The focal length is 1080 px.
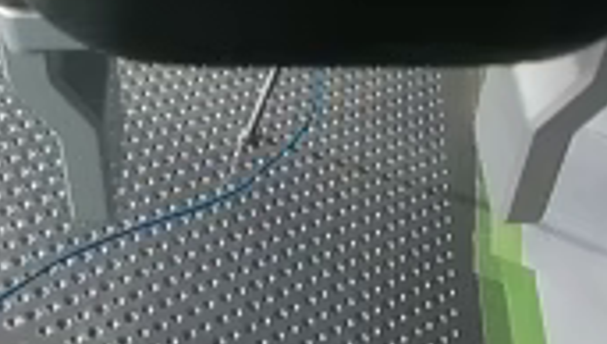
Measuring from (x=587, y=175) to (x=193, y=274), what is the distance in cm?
43.5

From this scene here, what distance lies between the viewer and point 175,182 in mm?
804

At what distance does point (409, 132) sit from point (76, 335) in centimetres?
39.1

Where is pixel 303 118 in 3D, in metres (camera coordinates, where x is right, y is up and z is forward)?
(0.000, 0.045, 0.913)

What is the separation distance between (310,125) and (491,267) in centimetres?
18.8

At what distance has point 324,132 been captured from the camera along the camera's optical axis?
0.910 m

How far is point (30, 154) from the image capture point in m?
0.771

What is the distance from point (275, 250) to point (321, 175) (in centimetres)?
10.1

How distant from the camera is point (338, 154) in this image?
0.896 meters

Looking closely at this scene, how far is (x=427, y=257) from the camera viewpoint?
0.842 meters

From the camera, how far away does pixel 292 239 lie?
2.642 ft

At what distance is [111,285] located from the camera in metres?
0.712

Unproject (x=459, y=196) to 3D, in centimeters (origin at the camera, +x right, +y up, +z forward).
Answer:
(13.0, -2.1, 91.1)

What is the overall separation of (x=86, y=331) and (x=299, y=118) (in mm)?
306

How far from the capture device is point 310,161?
0.875 meters

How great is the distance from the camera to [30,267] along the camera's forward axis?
0.698 m

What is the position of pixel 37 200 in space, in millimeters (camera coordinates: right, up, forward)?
(-186, -20, 742)
